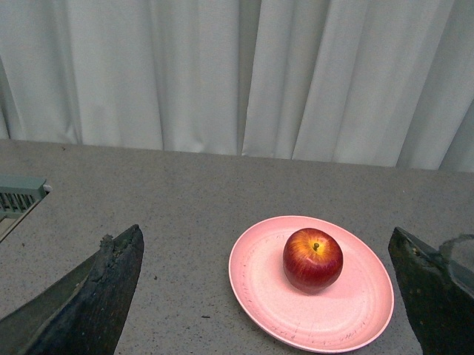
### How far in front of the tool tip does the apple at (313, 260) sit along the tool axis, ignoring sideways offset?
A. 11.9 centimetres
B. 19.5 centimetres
B

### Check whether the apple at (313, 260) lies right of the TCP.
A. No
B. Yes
B

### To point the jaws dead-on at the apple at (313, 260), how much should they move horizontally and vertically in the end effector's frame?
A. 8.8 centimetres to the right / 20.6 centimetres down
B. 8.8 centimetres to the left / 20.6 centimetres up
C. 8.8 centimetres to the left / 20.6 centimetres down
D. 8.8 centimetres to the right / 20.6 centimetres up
A

